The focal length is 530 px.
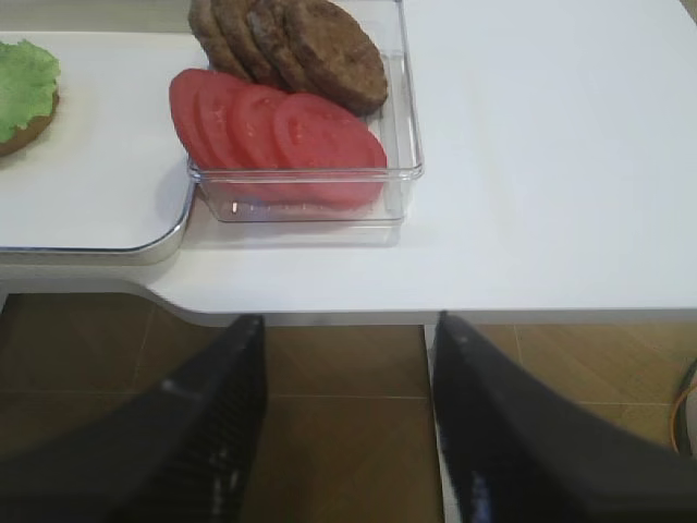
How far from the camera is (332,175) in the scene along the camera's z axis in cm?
29.6

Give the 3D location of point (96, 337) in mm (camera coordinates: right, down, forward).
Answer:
(-563, 203, 1183)

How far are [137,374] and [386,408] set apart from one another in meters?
0.528

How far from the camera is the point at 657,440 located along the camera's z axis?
105.6 centimetres

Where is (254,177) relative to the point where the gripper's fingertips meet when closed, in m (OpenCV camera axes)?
(-0.054, -0.063, 0.173)

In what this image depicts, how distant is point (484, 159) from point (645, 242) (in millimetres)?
114

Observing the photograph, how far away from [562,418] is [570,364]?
1187 mm

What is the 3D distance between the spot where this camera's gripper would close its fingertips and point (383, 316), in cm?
18.4

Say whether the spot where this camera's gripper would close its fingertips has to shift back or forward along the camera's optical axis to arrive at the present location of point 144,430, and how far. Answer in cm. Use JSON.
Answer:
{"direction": "back", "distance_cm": 5.3}

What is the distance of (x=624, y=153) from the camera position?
379 millimetres

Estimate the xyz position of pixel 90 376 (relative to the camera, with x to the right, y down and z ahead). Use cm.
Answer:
(-54.9, 27.6, 112.9)

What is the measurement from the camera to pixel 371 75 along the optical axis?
387 mm

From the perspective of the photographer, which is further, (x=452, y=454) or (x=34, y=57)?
(x=34, y=57)

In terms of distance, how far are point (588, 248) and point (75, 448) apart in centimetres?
31.9

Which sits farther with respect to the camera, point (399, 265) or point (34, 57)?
point (34, 57)

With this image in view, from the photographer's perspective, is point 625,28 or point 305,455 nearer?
point 625,28

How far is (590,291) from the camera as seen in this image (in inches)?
12.23

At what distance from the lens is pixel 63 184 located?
0.349 metres

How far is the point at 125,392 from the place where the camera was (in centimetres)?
110.8

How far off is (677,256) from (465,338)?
11.19 inches

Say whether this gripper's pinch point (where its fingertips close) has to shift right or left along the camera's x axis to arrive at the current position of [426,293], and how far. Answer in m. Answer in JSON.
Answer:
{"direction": "right", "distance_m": 0.044}

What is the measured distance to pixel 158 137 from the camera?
0.376 metres

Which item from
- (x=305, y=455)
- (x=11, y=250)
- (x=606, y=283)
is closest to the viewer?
(x=11, y=250)

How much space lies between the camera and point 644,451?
65 millimetres

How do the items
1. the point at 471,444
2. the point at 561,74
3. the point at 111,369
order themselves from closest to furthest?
the point at 471,444 < the point at 561,74 < the point at 111,369

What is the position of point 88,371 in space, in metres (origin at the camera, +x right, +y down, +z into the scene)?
(-0.556, 0.266, 1.135)
